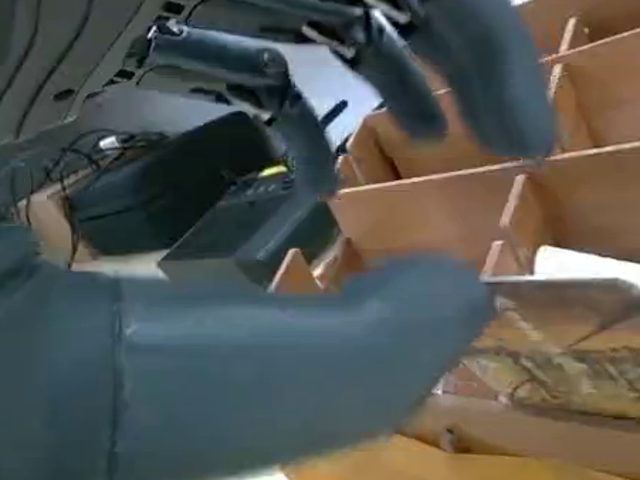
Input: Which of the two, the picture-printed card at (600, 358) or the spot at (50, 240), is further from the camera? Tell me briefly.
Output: The spot at (50, 240).
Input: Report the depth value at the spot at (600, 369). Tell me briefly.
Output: It's about 0.106 meters away.
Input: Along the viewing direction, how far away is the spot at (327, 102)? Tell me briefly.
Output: Roughly 0.733 meters from the viewpoint.
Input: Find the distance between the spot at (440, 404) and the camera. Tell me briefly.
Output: Maybe 0.157 meters.
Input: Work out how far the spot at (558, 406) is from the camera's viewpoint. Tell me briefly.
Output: It's 0.130 meters away.
